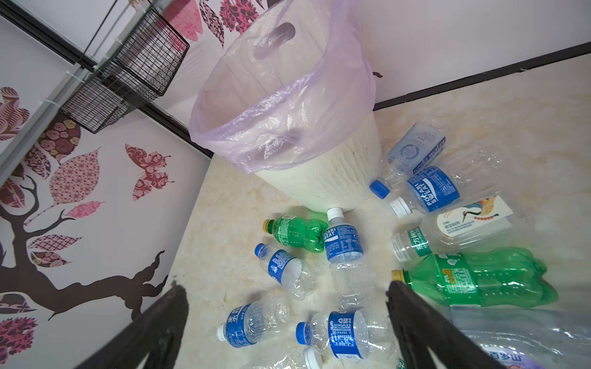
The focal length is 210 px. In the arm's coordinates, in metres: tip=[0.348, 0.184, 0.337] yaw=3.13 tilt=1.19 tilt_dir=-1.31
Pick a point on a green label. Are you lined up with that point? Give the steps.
Green label: at (458, 282)
Where the gripper would land if lowered vertically: (401, 324)
Gap right in the image ≈ 0.086 m
Gap up in the image ≈ 0.035 m
Image right, in the arm's axes = (cos(yaw), sin(yaw)) = (cos(3.13), sin(3.13)) = (-1.000, 0.012)
Image up, in the arm's axes = (-sin(yaw), cos(yaw)) = (-0.012, -1.000)
Move = gap right × image right + gap up × image up = 0.086 × (-1.000, 0.012) + 0.035 × (-0.012, -1.000) = (-0.086, -0.034) m
Target = tip + move = (0.348, 0.184) + (-0.086, -0.034) = (0.262, 0.150) m
Length of the move = √((-0.086)² + (-0.034)²) = 0.092 m
Lined up (within 0.02 m)? 0.092 ≥ 0.02, so no
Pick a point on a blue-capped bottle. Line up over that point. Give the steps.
Blue-capped bottle: at (290, 271)
Where the gripper would land if lowered vertically: (401, 324)
Gap right in the image ≈ -0.160 m
Gap up in the image ≈ 0.080 m
Image right, in the arm's axes = (cos(yaw), sin(yaw)) = (cos(3.13), sin(3.13)) = (-1.000, 0.012)
Image up, in the arm's axes = (-sin(yaw), cos(yaw)) = (-0.012, -1.000)
Move = gap right × image right + gap up × image up = -0.160 × (-1.000, 0.012) + 0.080 × (-0.012, -1.000) = (0.159, -0.082) m
Target = tip + move = (0.348, 0.184) + (0.159, -0.082) = (0.507, 0.102) m
Length of the move = √(0.159² + (-0.082)²) = 0.179 m
Lined up already (within 0.02 m)? 0.179 ≥ 0.02, so no
